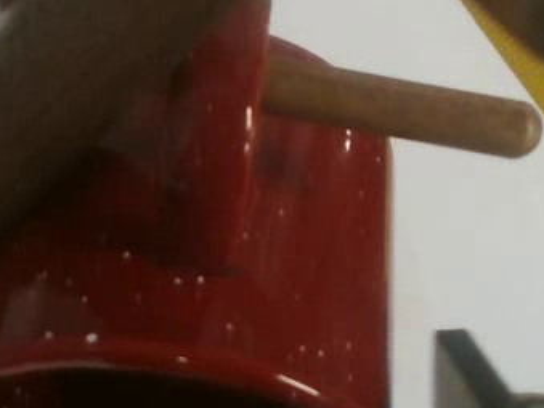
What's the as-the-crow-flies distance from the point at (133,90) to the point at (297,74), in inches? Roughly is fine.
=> Roughly 1 in in a straight line.
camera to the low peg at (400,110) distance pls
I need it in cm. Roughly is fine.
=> I'd say 15 cm.
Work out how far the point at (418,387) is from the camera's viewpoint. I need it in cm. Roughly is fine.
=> It's 35 cm away.
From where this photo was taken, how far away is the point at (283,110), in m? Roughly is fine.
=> The depth is 0.15 m.
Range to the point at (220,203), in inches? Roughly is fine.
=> It's 6 in away.
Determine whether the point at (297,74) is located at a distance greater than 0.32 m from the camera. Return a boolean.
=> False
